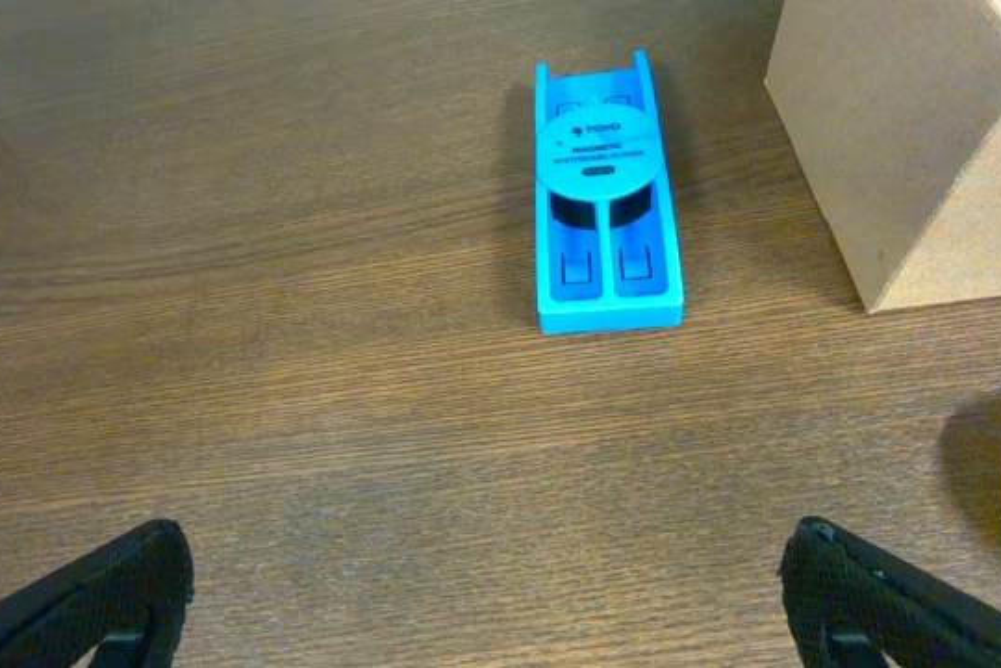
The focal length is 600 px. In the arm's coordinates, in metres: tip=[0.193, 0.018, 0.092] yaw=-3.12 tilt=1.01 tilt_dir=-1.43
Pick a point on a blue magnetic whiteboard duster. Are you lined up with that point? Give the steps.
Blue magnetic whiteboard duster: pixel (608, 251)
Where the gripper would land, going straight down: (549, 621)
Error right in the image ≈ 0.029 m
Error up in the image ≈ 0.121 m
Image right, in the arm's axes = (cos(yaw), sin(yaw)) = (cos(-3.12), sin(-3.12)) = (-1.000, -0.022)
Image up, in the arm's axes = (-sin(yaw), cos(yaw)) = (0.022, -1.000)
Move = error right * image right + error up * image up = 0.029 * (-1.000, -0.022) + 0.121 * (0.022, -1.000) = (-0.026, -0.122) m
New position = tip + move = (0.193, 0.018) + (-0.026, -0.122) = (0.167, -0.104) m
Length of the move = sqrt((-0.026)^2 + (-0.122)^2) = 0.125 m
Lined up (within 0.02 m)? 0.125 >= 0.02, so no
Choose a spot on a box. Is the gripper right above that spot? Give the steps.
Box: pixel (925, 89)
Where the gripper would land, going straight down: (549, 621)
Error right in the image ≈ 0.117 m
Error up in the image ≈ 0.124 m
Image right, in the arm's axes = (cos(yaw), sin(yaw)) = (cos(-3.12), sin(-3.12)) = (-1.000, -0.022)
Image up, in the arm's axes = (-sin(yaw), cos(yaw)) = (0.022, -1.000)
Move = error right * image right + error up * image up = 0.117 * (-1.000, -0.022) + 0.124 * (0.022, -1.000) = (-0.114, -0.127) m
New position = tip + move = (0.193, 0.018) + (-0.114, -0.127) = (0.079, -0.109) m
Length of the move = sqrt((-0.114)^2 + (-0.127)^2) = 0.171 m
Lined up (within 0.02 m)? 0.171 >= 0.02, so no
